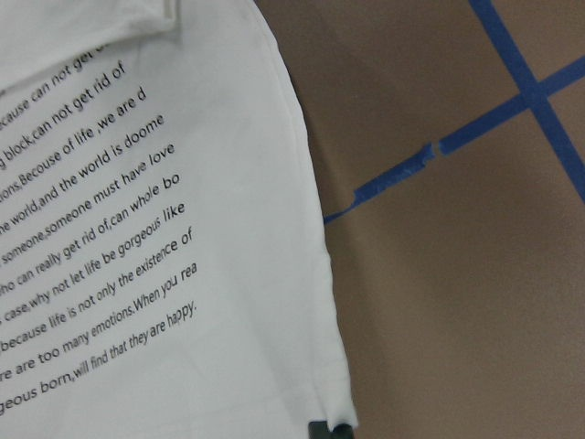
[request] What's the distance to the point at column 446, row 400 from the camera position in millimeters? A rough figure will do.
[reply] 280 mm
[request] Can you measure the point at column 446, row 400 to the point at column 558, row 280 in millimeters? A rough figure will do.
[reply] 105 mm
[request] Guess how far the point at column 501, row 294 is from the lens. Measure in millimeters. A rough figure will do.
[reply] 264 mm
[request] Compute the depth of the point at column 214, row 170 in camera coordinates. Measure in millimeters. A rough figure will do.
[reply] 268 mm
